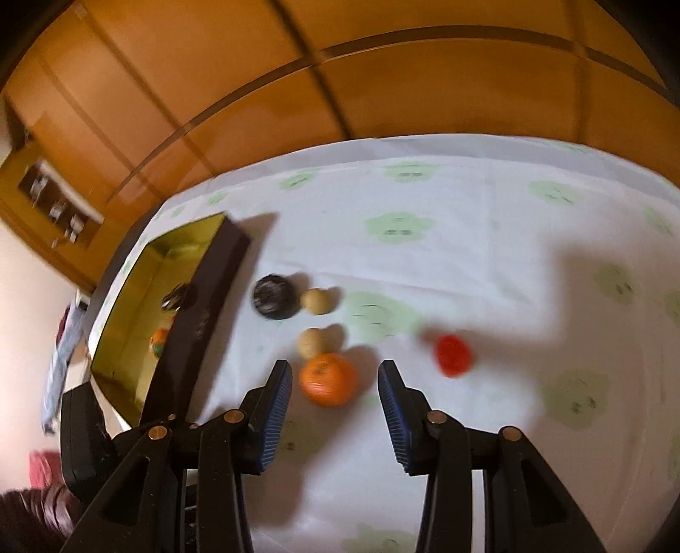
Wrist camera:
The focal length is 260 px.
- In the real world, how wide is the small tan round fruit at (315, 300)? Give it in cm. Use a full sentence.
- The real-world width of the small tan round fruit at (315, 300) is close to 2.8 centimetres.
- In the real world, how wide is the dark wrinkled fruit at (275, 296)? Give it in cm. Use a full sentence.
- The real-world width of the dark wrinkled fruit at (275, 296) is close to 4.4 centimetres.
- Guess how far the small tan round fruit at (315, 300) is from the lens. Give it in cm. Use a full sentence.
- The small tan round fruit at (315, 300) sits 22.2 centimetres from the camera.
